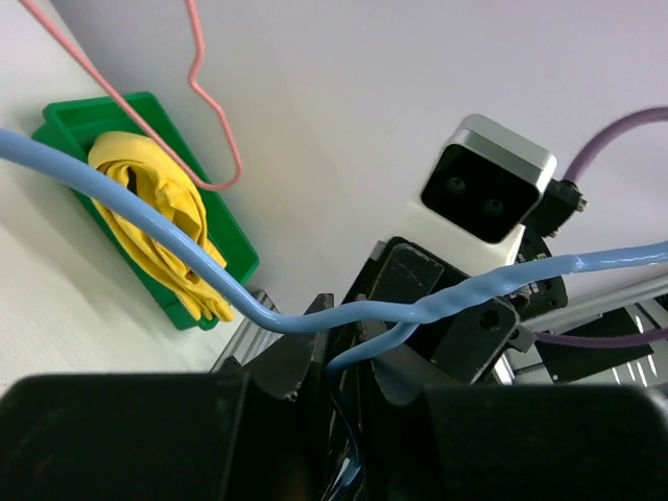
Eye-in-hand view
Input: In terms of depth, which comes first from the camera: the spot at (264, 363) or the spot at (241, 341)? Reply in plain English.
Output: The spot at (264, 363) is in front.
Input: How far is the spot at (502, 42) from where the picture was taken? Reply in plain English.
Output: Looks like 64.3 centimetres.
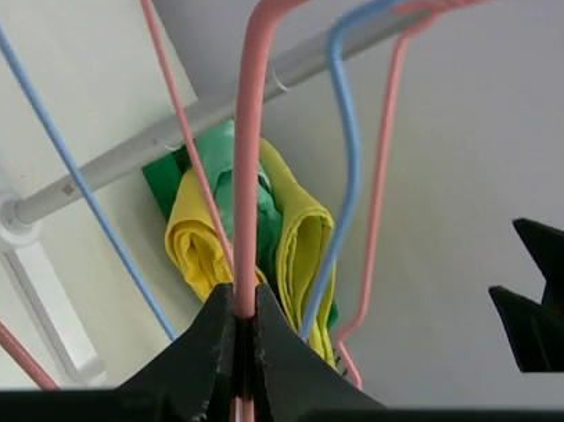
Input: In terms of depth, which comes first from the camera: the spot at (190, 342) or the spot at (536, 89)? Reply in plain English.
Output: The spot at (190, 342) is in front.
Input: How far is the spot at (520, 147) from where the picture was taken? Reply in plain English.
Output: Looks like 76.8 centimetres.
